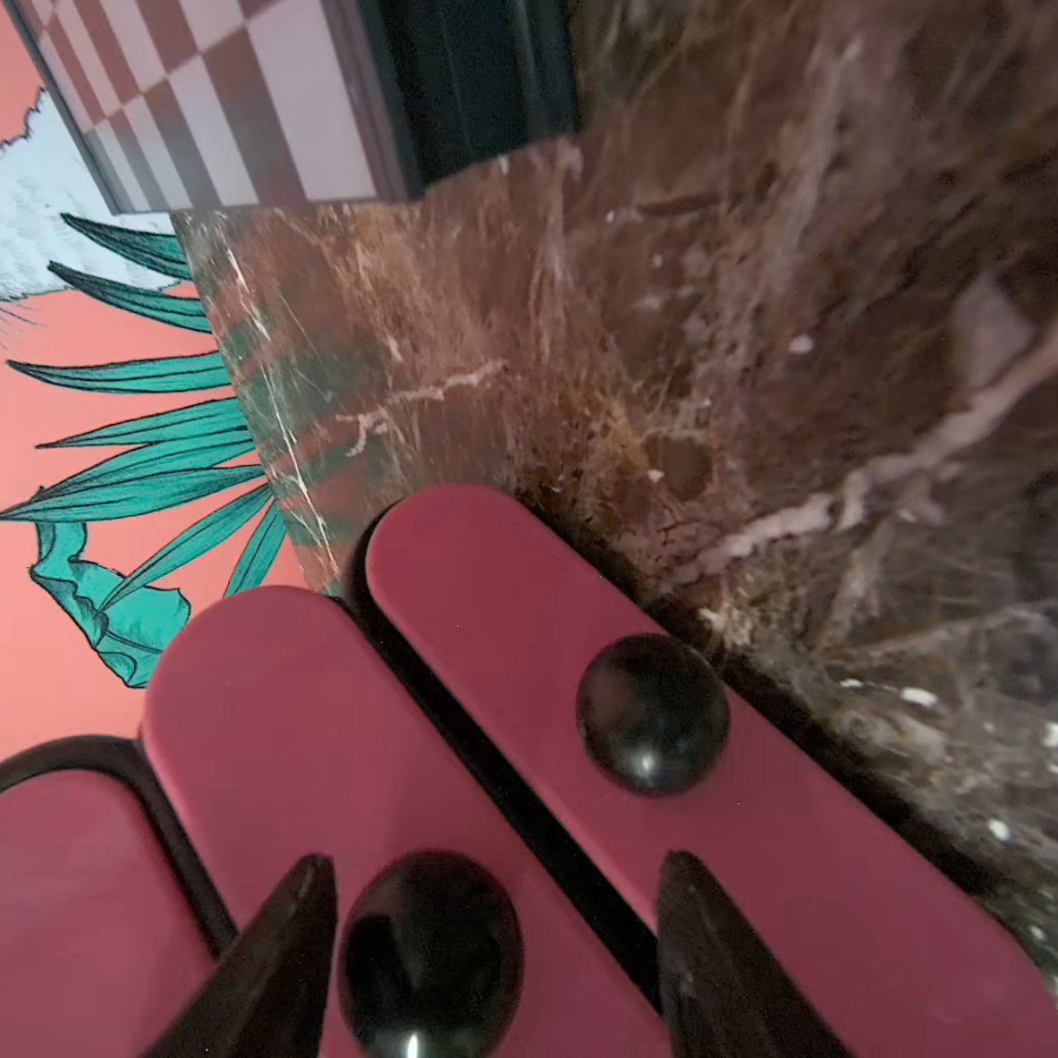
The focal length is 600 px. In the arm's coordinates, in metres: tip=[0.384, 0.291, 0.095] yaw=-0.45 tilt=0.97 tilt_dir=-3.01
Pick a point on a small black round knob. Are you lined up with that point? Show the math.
Small black round knob: at (649, 706)
Spot straight below the gripper: (492, 880)
Gap right in the picture ~ -0.003 m
Gap up in the picture ~ -0.006 m, ignoring height (the point only appears above the landing spot because of the viewpoint)
Picture right, in the arm's axes = (cos(yaw), sin(yaw)) = (cos(-0.45), sin(-0.45)) = (0.900, -0.435)
Picture up, in the arm's axes = (-sin(yaw), cos(yaw)) = (0.435, 0.900)
Move = gap right * picture right + gap up * picture up = -0.003 * (0.900, -0.435) + (-0.006) * (0.435, 0.900) = (-0.005, -0.004) m
New position = tip + move = (0.384, 0.291) + (-0.005, -0.004) = (0.379, 0.287) m
Distance to move = sqrt((-0.005)**2 + (-0.004)**2) = 0.006 m
Lined up (within 0.02 m)? 0.006 < 0.02, so yes
